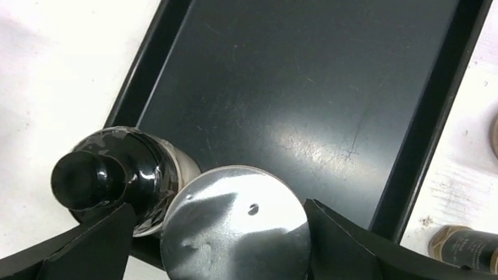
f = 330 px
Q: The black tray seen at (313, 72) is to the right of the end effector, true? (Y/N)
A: Y
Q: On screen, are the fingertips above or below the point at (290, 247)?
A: above
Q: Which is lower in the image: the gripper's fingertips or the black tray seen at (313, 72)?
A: the gripper's fingertips
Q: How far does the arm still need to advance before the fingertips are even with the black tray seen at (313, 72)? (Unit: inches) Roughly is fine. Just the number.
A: 6
